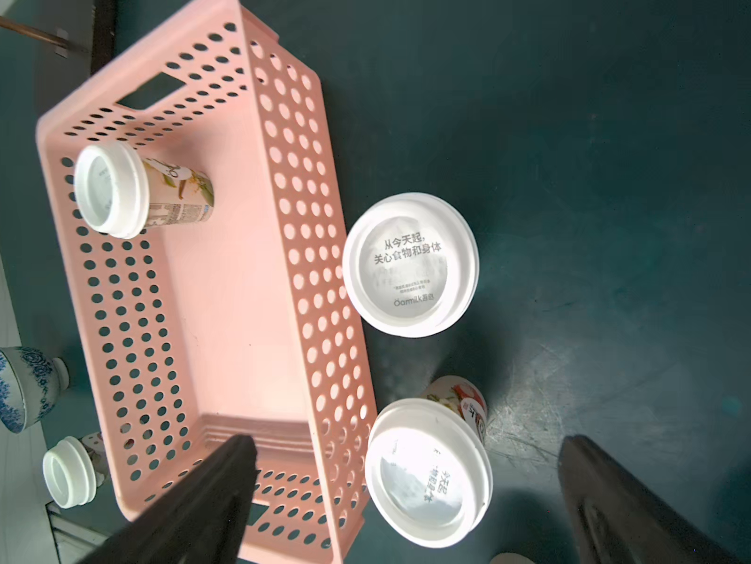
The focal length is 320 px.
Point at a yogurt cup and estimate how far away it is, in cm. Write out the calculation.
Pixel: (136, 192)
Edges: (127, 238), (153, 159)
Apparent span = sqrt((153 - 127)**2 + (238 - 159)**2) = 83 px
Actual span ~ 6.5 cm
Distance = focal length * actual span / apparent span = 320 * 6.5 / 83 = 25.1 cm
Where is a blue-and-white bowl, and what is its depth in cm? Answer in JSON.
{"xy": [27, 377], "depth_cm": 43.3}
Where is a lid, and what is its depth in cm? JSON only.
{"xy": [68, 471], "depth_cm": 34.1}
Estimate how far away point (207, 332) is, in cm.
34.3
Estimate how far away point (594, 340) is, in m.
0.20
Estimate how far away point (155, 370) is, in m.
0.34
